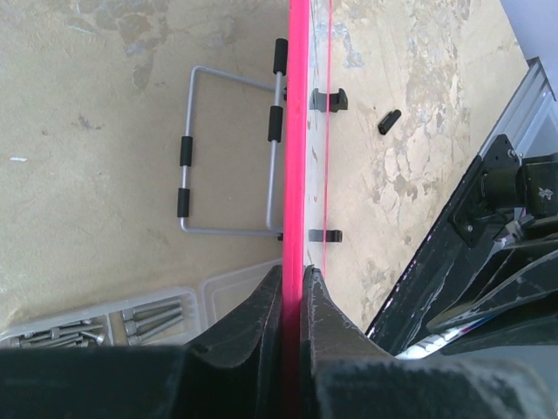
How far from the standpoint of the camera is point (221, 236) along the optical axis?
37.0 centimetres

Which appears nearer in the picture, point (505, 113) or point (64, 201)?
point (64, 201)

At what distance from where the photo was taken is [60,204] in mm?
309

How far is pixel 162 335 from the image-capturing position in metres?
0.339

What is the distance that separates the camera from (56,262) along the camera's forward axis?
0.307 meters

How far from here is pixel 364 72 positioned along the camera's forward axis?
458mm

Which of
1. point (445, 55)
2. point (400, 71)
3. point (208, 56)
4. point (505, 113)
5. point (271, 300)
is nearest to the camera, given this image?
point (271, 300)

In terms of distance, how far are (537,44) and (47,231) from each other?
0.794 meters

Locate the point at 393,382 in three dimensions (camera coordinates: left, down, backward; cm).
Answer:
(-1.0, 1.5, -3.1)

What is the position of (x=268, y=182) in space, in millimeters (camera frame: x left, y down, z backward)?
(10, -28, -393)

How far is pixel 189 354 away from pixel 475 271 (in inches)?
23.88

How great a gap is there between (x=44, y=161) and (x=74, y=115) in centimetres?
4.2

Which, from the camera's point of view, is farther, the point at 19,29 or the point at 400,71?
the point at 400,71

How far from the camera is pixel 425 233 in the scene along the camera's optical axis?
509mm

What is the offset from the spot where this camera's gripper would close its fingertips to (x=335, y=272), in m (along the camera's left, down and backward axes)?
(-0.060, 0.049, -0.287)

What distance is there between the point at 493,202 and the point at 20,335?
579 millimetres

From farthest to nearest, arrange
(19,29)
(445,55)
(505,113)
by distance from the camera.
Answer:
(505,113), (445,55), (19,29)

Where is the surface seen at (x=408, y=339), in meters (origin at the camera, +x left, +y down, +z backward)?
(-0.174, 0.174, -0.485)

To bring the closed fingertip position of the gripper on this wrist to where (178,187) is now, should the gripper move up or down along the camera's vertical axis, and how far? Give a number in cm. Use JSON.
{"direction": "up", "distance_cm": 4.6}

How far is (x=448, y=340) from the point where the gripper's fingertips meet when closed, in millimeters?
154

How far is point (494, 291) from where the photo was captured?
21.6 centimetres

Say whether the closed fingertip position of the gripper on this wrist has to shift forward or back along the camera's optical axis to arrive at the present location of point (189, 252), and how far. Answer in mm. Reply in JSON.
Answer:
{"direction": "forward", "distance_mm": 207}

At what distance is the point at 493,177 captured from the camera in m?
0.535

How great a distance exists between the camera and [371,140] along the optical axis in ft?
1.519

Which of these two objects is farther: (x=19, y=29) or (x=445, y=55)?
(x=445, y=55)

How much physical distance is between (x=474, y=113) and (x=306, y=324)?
596 millimetres

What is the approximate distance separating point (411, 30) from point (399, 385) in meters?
0.563
